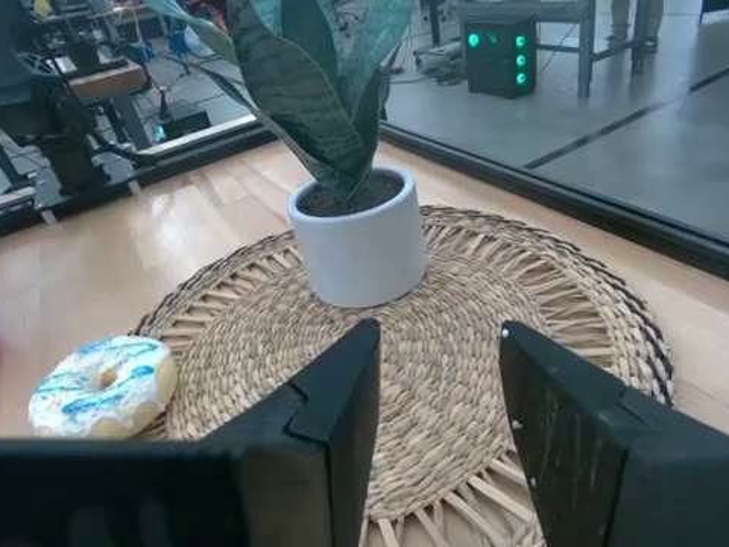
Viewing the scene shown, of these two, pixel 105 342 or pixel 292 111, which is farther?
pixel 105 342

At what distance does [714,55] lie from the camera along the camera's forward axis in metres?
2.966

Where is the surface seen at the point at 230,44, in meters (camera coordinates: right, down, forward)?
(-0.078, -0.133, 0.287)

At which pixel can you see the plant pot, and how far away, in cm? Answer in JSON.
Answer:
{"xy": [357, 236], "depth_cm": 33.4}

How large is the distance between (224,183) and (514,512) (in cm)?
55.6

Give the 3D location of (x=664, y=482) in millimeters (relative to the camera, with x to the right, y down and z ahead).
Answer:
(32, 23, 51)

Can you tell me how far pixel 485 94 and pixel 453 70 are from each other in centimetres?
50.4

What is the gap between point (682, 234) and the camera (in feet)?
1.125

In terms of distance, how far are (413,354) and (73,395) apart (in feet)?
0.687

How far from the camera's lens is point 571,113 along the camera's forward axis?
2598 millimetres

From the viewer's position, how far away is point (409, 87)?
361.5 cm

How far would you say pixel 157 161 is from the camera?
0.735 metres

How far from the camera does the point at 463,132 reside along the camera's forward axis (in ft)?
8.653

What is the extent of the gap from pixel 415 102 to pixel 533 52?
836 millimetres

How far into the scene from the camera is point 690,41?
3288mm

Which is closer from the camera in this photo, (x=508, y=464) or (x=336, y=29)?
(x=508, y=464)

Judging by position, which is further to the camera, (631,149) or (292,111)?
(631,149)

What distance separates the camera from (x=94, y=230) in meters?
0.611
